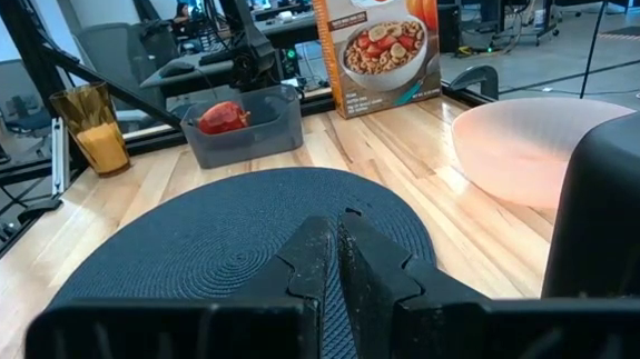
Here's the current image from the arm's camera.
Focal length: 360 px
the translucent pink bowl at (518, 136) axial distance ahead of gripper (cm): 34.2
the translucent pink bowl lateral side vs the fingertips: right
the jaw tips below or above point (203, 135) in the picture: below
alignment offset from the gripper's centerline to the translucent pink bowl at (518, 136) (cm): right by 26.6, down by 7.4
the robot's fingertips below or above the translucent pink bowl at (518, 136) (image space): below
